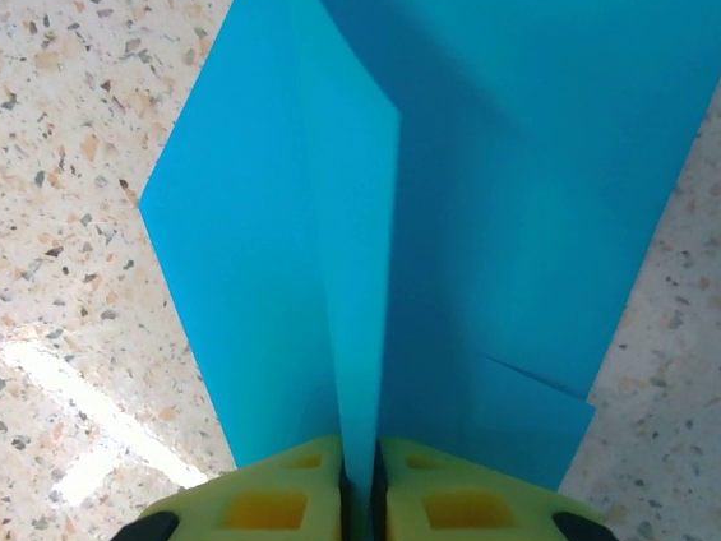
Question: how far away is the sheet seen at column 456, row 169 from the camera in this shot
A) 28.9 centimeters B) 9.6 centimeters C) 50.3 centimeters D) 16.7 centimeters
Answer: B

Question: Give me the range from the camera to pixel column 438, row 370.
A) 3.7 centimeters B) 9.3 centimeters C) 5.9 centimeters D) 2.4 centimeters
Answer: B

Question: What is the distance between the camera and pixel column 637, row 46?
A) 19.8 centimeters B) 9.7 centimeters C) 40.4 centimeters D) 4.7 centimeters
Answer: B

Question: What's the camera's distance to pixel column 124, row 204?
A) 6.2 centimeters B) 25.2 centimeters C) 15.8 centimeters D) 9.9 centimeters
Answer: D

